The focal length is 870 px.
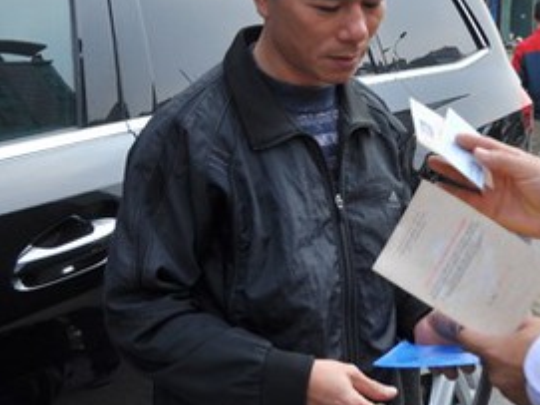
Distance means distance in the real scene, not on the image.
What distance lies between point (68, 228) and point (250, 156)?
0.51 m

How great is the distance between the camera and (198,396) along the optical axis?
1.35m

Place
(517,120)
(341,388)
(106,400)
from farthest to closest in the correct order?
1. (517,120)
2. (106,400)
3. (341,388)

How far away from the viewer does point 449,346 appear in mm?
1365

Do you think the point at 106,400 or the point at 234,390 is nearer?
the point at 234,390

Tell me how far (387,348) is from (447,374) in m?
1.24

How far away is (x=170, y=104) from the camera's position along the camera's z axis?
1442 mm

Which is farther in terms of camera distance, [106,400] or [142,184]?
[106,400]

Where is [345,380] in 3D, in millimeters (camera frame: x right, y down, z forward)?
(113, 259, 1297)

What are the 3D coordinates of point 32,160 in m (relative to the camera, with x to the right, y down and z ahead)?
(-0.46, -0.08, 1.74)

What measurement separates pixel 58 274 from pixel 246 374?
20.6 inches

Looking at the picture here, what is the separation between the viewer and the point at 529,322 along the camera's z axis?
1.13 metres

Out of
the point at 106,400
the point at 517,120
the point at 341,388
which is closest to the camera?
the point at 341,388

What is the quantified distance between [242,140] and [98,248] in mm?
500

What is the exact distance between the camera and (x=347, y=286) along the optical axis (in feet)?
4.71

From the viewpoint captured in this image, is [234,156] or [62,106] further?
[62,106]

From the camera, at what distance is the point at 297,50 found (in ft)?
4.70

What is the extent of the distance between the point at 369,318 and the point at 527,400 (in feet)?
1.32

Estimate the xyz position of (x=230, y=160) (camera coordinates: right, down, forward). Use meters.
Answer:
(-0.06, -0.07, 1.37)

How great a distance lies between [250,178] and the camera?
1371 mm

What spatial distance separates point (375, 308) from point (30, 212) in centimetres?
67

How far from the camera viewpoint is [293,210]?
4.51 ft

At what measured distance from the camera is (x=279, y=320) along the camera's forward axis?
1.39 metres
